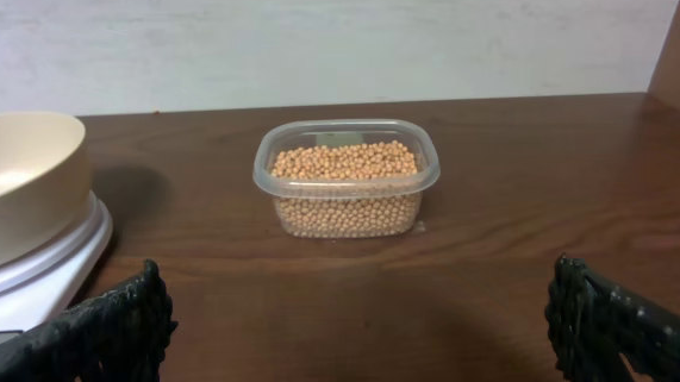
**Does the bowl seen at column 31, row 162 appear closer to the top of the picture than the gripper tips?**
Yes.

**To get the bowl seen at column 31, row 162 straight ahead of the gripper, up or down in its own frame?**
Down.

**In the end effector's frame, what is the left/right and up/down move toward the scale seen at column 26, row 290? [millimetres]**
Left 236 millimetres and down 126 millimetres.

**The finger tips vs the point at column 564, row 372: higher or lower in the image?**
Higher.

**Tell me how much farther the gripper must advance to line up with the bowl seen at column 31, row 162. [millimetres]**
247 millimetres.

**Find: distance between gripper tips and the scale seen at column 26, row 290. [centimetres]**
30.1 centimetres.

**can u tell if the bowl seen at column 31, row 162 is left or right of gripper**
Left.

